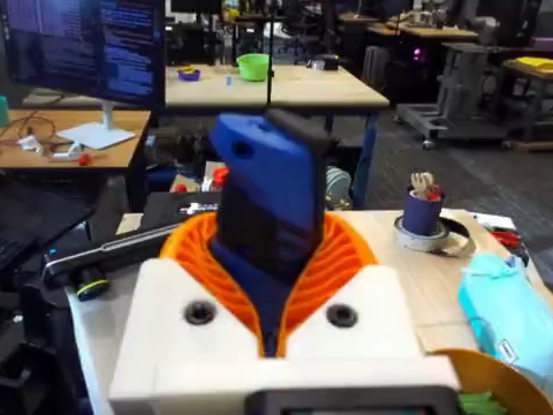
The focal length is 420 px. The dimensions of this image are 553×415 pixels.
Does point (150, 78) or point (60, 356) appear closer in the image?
point (60, 356)

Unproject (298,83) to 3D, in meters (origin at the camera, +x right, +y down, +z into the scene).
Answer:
(0.129, -0.729, 2.474)

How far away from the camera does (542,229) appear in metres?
2.541

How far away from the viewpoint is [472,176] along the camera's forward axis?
315.3cm

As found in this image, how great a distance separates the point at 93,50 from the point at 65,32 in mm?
111

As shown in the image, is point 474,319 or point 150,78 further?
point 150,78

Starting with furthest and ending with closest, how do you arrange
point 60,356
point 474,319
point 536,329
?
point 474,319 → point 536,329 → point 60,356

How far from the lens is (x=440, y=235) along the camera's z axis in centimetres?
79.8

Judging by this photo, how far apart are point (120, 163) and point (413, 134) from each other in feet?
10.283

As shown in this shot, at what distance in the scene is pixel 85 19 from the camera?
1314 mm

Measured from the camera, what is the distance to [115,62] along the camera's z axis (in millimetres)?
1365

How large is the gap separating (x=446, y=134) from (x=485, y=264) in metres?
3.306

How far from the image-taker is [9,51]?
4.711 ft

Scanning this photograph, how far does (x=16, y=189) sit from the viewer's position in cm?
93.8

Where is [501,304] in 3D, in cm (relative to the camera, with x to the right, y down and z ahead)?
(29.9, 13.0, 57.7)

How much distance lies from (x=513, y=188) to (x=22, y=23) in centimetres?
302.6

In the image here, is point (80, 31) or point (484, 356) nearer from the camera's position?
point (484, 356)

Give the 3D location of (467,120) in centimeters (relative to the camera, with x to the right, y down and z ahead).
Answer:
(174.4, -80.1, 393.8)

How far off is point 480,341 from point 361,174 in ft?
6.148

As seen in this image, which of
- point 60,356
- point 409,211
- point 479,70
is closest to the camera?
point 60,356

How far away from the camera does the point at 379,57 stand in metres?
4.377

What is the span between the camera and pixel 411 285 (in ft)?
2.378

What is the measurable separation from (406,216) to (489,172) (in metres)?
2.806
